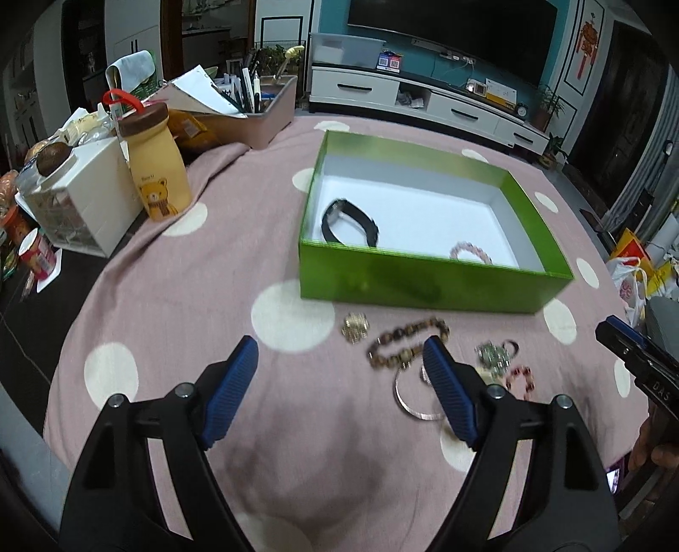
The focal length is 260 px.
Query: The surface at (187, 358) and the surface at (385, 486): which is further from the camera? Use a full sentence.
Result: As for the surface at (187, 358) and the surface at (385, 486), the farther away is the surface at (187, 358).
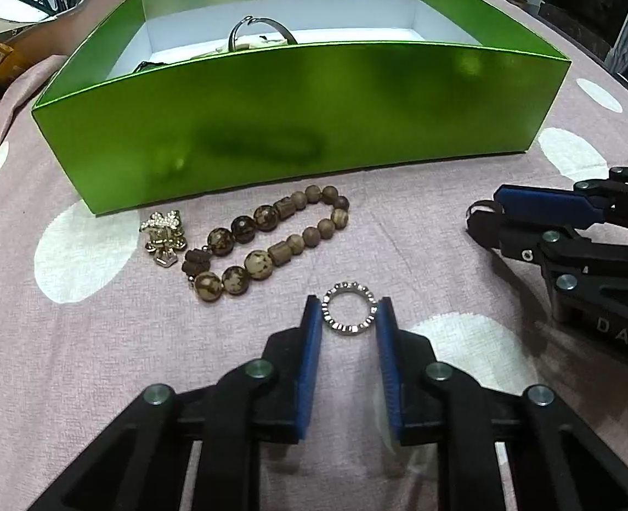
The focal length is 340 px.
Query: The surface at (159, 76) and the surface at (166, 290): which is further from the camera? Use a full sentence.
Result: As for the surface at (159, 76) and the surface at (166, 290), the farther away is the surface at (166, 290).
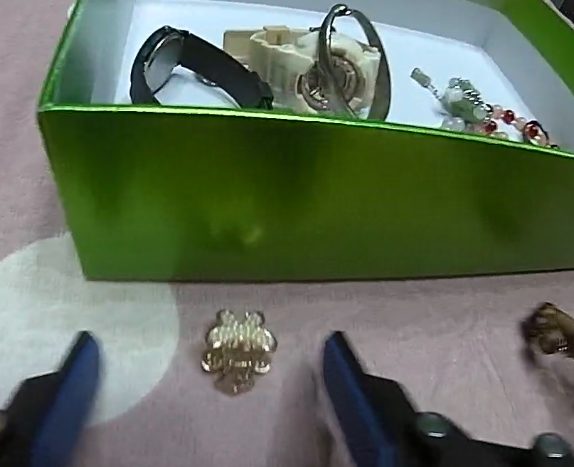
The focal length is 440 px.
Query: The surface at (295, 309) and the surface at (481, 129): which is further from the camera? Use a full sentence.
Result: As for the surface at (295, 309) and the surface at (481, 129), the farther away is the surface at (481, 129).
